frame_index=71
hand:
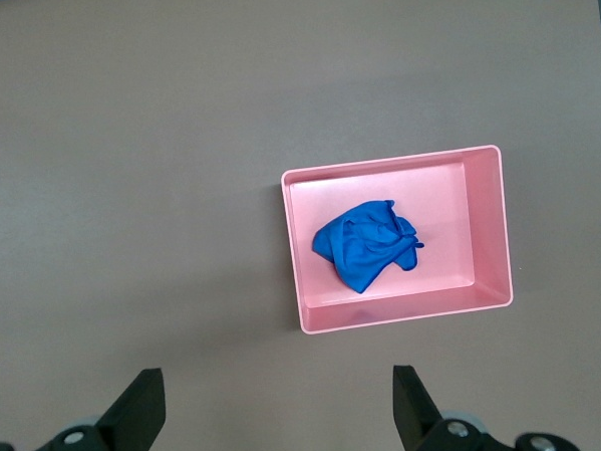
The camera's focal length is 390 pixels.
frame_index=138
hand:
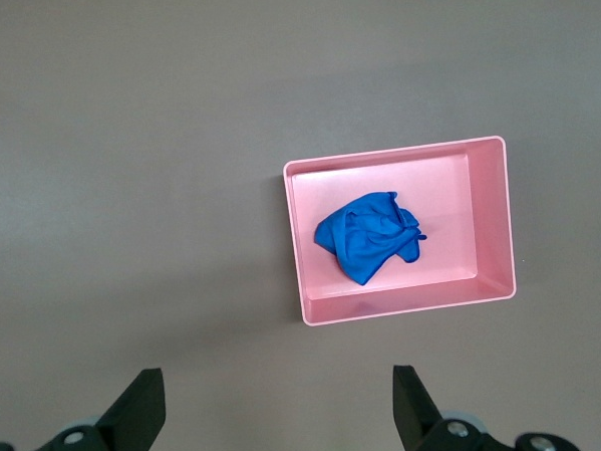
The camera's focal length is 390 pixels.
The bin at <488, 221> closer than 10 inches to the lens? no
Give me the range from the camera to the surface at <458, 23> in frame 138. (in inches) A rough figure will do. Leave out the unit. 25
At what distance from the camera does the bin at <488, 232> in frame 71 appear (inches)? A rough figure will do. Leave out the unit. 25
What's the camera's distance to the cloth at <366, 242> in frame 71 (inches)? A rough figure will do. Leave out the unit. 25
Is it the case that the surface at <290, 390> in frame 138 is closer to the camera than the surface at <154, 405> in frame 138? no
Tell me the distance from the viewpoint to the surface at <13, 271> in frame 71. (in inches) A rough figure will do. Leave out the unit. 26
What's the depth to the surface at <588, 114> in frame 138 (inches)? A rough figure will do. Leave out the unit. 26
